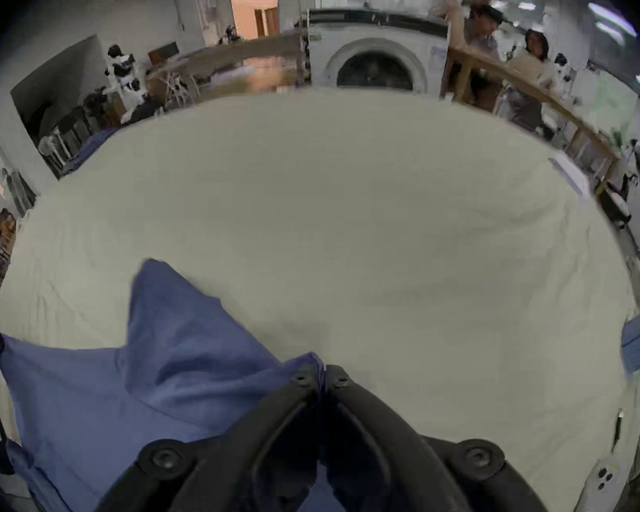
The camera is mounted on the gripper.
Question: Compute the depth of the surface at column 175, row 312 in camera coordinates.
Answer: ~5.6 inches

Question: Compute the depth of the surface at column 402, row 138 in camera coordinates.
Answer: ~11.8 inches

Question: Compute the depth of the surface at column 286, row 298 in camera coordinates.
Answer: ~6.6 inches

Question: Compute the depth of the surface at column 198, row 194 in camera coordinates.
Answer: ~9.7 inches

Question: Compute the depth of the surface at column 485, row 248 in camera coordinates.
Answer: ~7.3 inches

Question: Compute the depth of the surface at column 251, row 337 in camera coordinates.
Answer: ~5.4 inches

